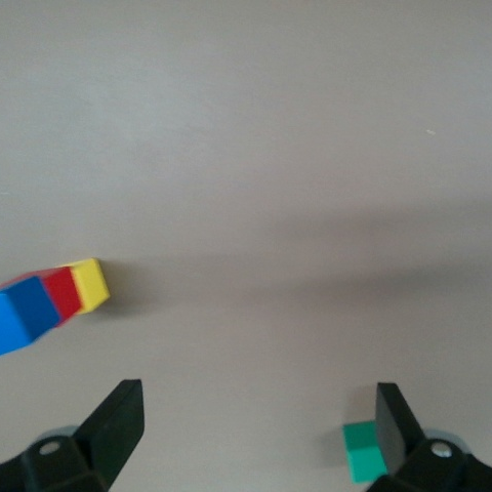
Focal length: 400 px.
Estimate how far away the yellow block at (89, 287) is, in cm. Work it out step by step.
Real size ≈ 5.5 cm
Edge pixels: (82, 261), (95, 308)
Size in pixels = sqrt((95 - 82)^2 + (308 - 261)^2) = 49 px
Distance from the camera = focal length * real size / size in pixels = 400 * 5.5 / 49 = 44.9 cm
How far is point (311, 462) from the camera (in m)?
0.526
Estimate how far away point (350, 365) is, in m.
0.495
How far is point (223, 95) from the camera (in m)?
0.418
